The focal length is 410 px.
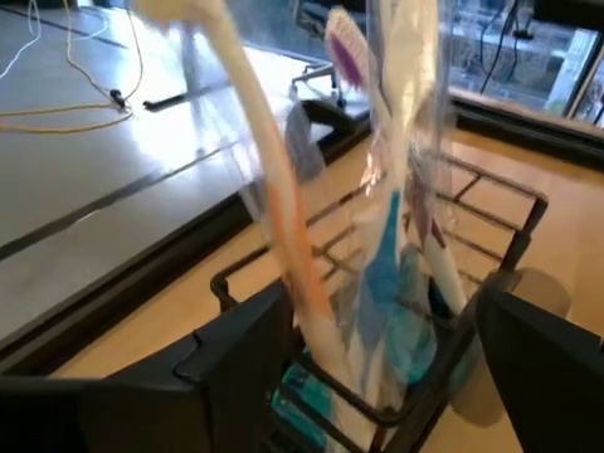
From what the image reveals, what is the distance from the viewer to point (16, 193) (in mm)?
1792

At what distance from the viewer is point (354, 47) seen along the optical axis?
15.9 centimetres

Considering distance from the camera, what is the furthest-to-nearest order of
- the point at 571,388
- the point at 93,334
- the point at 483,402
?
1. the point at 93,334
2. the point at 483,402
3. the point at 571,388

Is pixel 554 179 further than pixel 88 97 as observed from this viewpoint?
No

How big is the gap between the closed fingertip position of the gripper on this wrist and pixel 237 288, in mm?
178

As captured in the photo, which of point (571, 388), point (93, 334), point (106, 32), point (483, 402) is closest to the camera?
point (571, 388)

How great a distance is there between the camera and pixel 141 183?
1.901 metres

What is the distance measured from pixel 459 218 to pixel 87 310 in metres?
0.289

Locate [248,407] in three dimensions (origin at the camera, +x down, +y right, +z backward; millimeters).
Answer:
(34, -10, -77)

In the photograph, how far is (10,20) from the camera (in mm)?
3741

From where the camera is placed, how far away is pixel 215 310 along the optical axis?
258mm

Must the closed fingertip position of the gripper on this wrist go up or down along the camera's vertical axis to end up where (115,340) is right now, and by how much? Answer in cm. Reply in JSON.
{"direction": "down", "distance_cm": 4.4}

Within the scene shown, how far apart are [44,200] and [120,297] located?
1.786 meters

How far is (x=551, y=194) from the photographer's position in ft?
1.298

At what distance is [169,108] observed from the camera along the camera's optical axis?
8.453 feet

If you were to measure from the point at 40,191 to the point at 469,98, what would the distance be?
1.817 metres

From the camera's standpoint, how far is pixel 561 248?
324 millimetres

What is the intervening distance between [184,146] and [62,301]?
2.079m

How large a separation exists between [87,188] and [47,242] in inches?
14.55

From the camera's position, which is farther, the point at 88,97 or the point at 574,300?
the point at 88,97

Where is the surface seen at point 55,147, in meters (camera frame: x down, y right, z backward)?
(-0.384, -1.194, -2.118)

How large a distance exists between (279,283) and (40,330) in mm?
179

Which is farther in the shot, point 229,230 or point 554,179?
point 554,179

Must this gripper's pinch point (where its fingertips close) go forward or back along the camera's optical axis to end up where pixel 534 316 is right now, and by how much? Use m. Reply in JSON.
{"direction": "back", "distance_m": 0.028}

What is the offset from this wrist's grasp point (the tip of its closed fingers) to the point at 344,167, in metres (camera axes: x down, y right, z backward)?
(-0.079, 0.022, -0.305)

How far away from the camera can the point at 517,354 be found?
0.264ft

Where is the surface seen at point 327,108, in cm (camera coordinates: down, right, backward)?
(-12.4, 2.8, -43.2)
